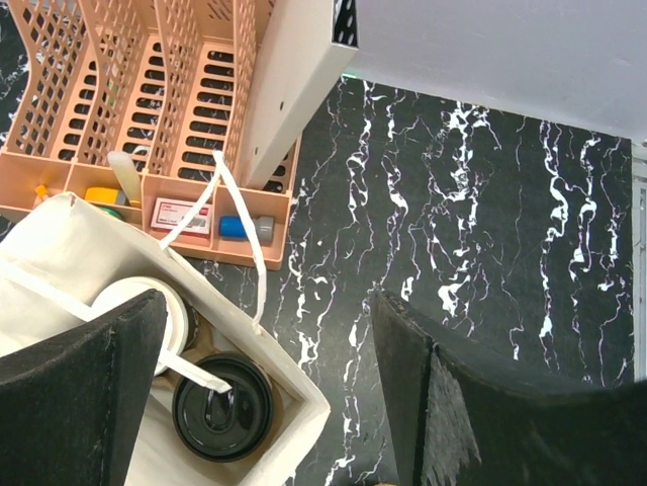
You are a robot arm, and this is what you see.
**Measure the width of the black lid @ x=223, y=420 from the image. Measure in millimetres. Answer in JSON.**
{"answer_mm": 83}

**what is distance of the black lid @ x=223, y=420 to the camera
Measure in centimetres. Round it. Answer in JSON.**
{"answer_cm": 36}

